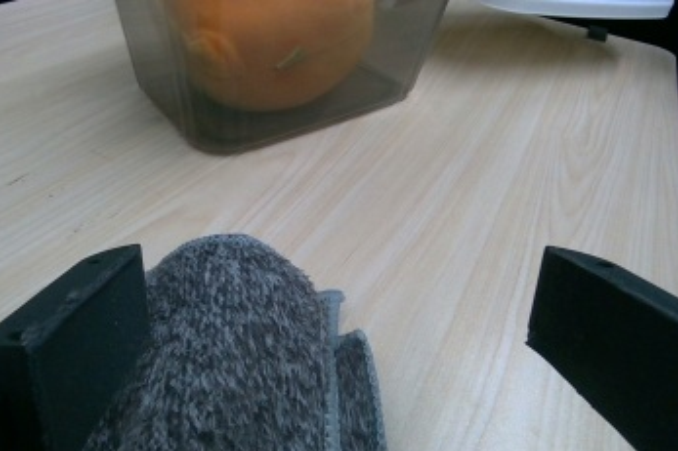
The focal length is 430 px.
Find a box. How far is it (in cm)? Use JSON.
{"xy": [258, 71], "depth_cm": 24.1}
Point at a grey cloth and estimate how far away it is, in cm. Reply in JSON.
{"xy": [233, 401], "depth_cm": 12.3}
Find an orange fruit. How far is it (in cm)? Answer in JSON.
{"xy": [274, 51], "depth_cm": 23.8}
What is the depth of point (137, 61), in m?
0.29
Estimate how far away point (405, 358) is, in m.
0.18
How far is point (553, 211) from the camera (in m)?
0.26
